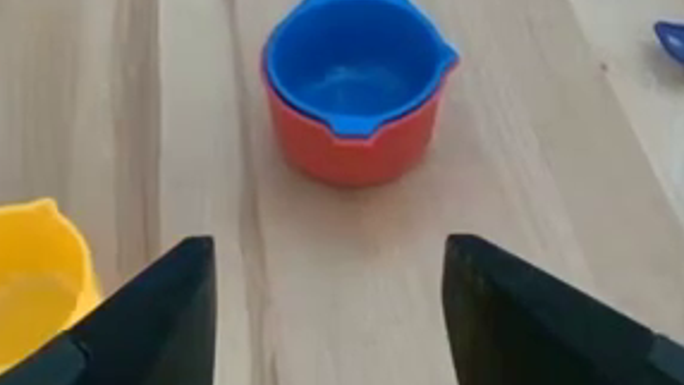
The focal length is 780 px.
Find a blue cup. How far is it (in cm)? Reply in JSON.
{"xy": [357, 58], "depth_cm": 39.0}
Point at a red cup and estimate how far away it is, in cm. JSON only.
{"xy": [350, 154], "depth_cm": 34.3}
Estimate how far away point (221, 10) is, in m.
0.459
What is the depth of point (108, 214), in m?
0.375
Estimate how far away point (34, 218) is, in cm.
31.1
